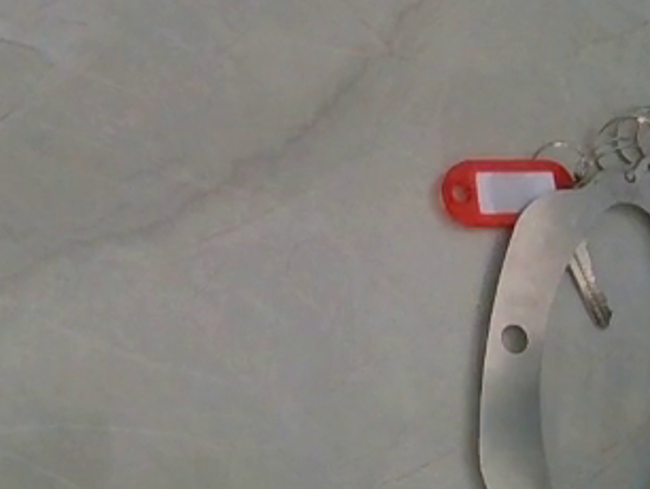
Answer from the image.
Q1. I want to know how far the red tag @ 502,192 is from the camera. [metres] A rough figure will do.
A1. Approx. 0.29 metres

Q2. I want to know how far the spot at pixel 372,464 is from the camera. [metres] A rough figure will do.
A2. Approx. 0.25 metres

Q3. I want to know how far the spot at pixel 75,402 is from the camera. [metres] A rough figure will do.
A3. Approx. 0.23 metres

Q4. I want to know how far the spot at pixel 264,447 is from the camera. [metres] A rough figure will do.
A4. Approx. 0.25 metres

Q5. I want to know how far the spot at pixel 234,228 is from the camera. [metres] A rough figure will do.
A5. Approx. 0.26 metres

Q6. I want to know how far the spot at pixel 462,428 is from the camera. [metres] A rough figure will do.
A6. Approx. 0.27 metres

